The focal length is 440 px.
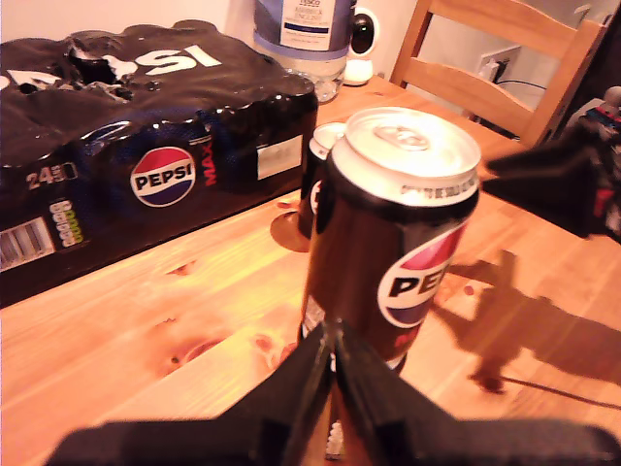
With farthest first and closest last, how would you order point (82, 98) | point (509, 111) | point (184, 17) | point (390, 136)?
point (509, 111) > point (184, 17) > point (82, 98) > point (390, 136)

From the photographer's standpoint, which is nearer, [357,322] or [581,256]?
[357,322]

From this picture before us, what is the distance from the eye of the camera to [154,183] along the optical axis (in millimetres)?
390

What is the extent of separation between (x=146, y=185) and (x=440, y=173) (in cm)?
30.1

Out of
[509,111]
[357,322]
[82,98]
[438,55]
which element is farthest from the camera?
[438,55]

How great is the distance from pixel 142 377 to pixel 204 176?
0.619 feet

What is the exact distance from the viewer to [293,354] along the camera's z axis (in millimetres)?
107

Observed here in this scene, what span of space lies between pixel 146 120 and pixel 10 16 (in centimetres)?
27.0

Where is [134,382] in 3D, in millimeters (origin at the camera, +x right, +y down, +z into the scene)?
(-134, 106, 322)

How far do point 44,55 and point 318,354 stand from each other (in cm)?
49.1

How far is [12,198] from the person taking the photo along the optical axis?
0.317 m

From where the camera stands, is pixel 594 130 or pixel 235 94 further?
pixel 235 94

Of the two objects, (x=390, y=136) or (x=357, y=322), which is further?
(x=357, y=322)

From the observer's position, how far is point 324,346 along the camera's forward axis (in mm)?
112

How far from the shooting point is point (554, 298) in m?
0.444

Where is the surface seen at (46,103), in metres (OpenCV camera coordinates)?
(-0.226, -0.112, 0.367)

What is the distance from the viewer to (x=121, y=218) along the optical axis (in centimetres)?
38.5

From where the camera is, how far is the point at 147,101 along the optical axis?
0.398 meters

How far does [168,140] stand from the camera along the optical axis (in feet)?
1.253

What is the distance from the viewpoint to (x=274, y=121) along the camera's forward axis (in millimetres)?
449

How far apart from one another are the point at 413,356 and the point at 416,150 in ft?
0.811

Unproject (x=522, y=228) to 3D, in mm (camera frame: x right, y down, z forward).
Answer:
(245, -12, 527)

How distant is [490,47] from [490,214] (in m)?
1.014
